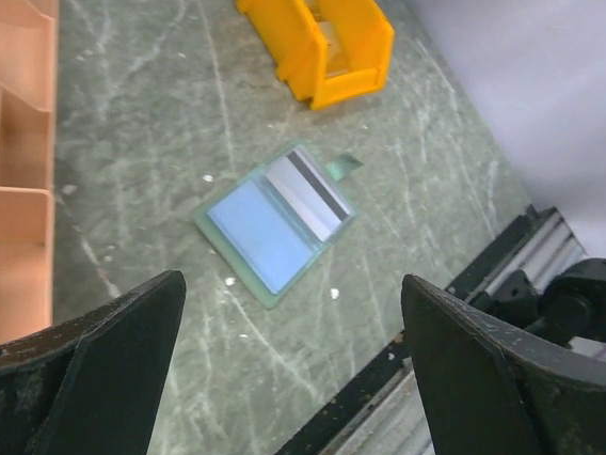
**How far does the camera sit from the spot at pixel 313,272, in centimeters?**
I'd estimate 39.8 centimeters.

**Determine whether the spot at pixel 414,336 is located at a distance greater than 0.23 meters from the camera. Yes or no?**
No

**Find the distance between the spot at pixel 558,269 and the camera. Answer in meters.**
0.629 meters from the camera.

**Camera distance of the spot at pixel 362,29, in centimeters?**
Somewhere near 48.4 centimeters.

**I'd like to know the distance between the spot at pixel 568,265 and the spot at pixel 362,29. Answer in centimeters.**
Approximately 47.6 centimeters.

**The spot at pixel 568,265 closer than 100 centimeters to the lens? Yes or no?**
Yes

